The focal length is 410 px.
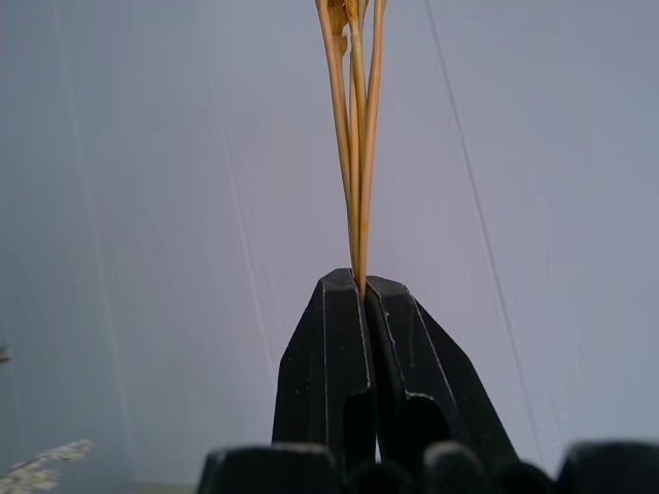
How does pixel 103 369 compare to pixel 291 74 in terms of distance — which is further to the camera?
pixel 103 369

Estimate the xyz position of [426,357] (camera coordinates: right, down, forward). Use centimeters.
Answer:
(1.6, 1.8, 6.6)

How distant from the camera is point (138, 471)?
84.2 cm

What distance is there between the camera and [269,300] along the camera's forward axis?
701 millimetres

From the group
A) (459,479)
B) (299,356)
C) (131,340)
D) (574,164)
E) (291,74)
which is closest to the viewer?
(459,479)

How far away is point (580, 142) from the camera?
526 mm

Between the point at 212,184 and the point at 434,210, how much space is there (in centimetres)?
39.2

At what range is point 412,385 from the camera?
0.06 metres

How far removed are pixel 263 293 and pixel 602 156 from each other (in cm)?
53.8

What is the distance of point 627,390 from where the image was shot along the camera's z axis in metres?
0.52

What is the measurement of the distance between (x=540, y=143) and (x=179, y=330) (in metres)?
0.69

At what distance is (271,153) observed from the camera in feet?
2.26

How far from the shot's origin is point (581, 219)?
529 millimetres

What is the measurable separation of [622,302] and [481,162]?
0.26 metres

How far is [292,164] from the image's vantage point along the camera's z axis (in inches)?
26.60

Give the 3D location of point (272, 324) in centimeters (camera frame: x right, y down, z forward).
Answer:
(-9.1, 13.6, 69.9)

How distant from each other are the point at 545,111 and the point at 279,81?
15.92 inches

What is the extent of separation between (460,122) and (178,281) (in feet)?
1.85

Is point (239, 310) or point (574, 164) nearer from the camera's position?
point (574, 164)

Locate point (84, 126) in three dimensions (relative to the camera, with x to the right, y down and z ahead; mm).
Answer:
(-502, -249, 839)

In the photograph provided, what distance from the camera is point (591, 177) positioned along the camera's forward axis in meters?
0.52

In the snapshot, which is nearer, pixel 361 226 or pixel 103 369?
pixel 361 226

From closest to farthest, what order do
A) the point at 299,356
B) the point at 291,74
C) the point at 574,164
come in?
the point at 299,356
the point at 574,164
the point at 291,74
